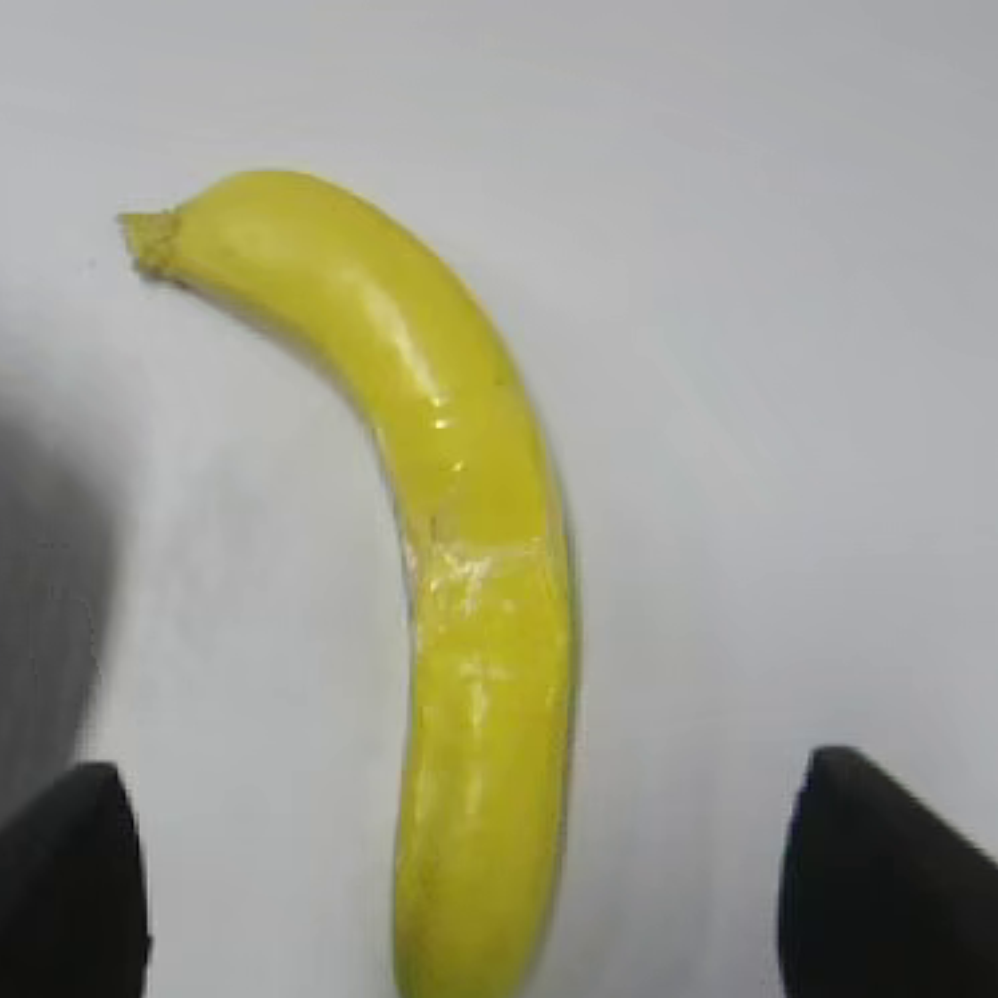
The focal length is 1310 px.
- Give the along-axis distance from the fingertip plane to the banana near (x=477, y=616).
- 11 cm.
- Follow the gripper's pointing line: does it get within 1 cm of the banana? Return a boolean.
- False
